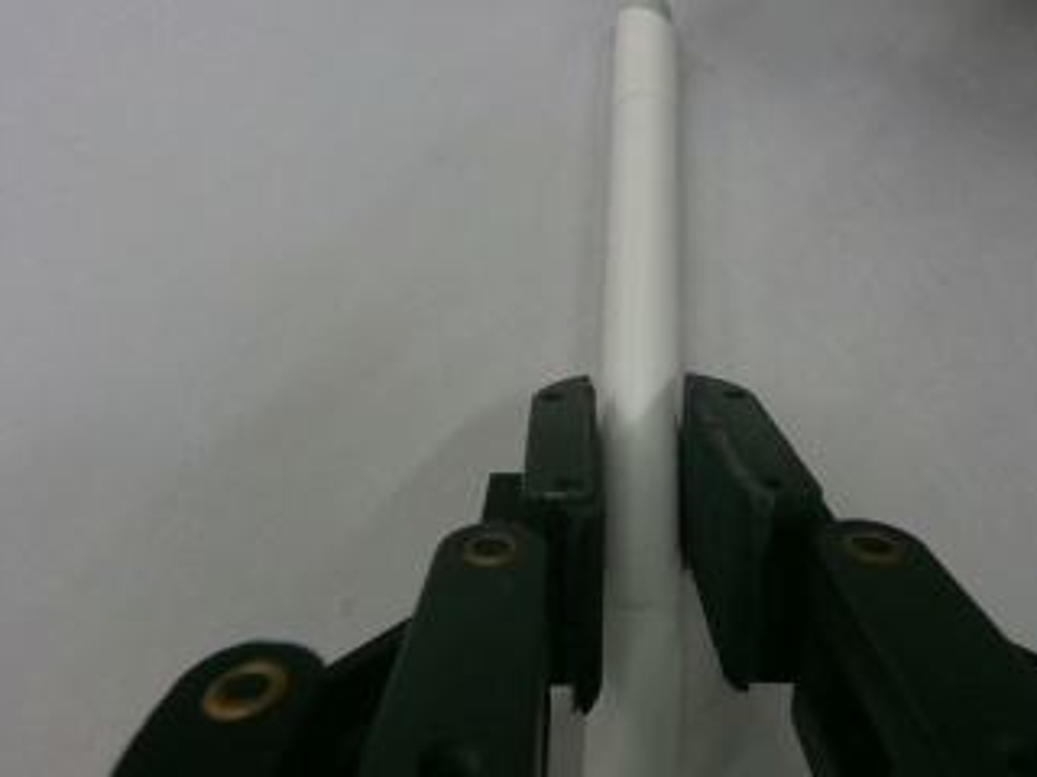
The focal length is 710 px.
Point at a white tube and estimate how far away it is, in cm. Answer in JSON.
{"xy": [633, 717], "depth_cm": 7.9}
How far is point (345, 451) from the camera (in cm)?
11.6
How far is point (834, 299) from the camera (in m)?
0.127
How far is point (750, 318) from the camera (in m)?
0.125
